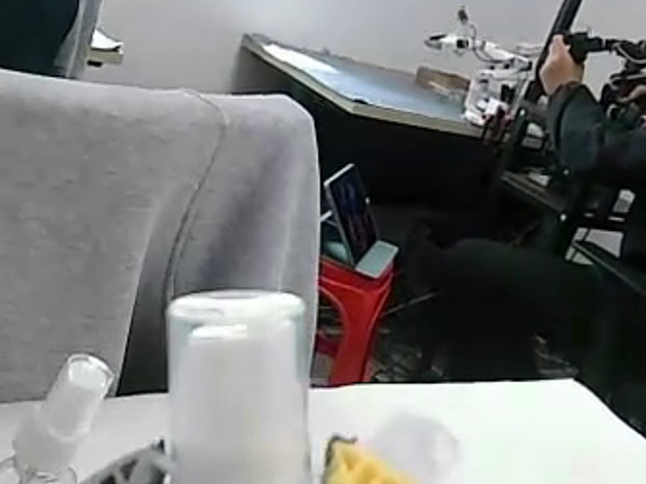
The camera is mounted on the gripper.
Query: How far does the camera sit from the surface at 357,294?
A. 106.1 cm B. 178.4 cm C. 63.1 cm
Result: B. 178.4 cm
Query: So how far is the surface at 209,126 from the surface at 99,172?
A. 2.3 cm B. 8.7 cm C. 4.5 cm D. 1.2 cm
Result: B. 8.7 cm
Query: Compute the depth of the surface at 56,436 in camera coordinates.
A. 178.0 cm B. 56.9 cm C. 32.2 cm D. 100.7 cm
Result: C. 32.2 cm
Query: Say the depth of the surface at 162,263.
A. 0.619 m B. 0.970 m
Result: A. 0.619 m
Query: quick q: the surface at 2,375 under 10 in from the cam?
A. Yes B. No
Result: B. No
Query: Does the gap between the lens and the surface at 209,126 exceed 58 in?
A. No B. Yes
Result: A. No
